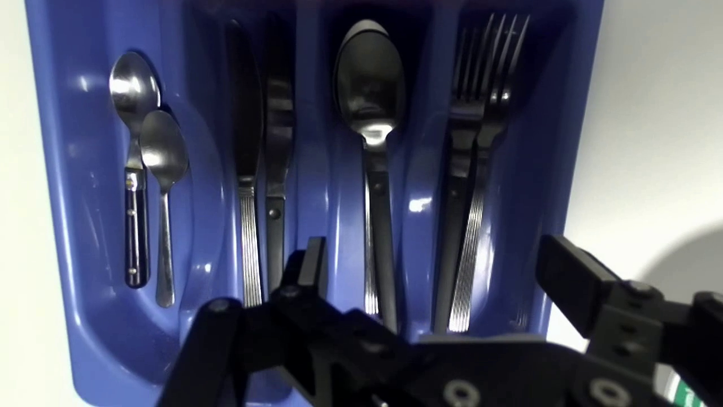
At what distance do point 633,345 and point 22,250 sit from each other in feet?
1.12

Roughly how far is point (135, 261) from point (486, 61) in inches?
9.87

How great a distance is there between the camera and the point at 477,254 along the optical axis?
24.9cm

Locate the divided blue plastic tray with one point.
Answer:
(56,136)

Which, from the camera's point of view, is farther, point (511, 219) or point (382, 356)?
point (511, 219)

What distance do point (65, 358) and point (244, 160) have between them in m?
0.20

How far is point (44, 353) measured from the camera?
28.2 cm

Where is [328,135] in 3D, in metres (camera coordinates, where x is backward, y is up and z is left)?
(-0.235, 0.041, 0.017)

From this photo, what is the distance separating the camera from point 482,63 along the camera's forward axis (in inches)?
8.67

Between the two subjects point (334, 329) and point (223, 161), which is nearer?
point (334, 329)

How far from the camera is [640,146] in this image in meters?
0.24

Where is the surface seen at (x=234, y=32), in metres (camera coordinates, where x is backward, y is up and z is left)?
(-0.227, 0.100, 0.071)

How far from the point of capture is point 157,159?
241 mm

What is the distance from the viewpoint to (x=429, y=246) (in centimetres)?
24.9

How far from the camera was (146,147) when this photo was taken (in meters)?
0.24

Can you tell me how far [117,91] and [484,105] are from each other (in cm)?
22.1

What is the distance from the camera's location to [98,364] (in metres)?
0.23

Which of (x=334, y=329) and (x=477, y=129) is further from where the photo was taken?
(x=477, y=129)
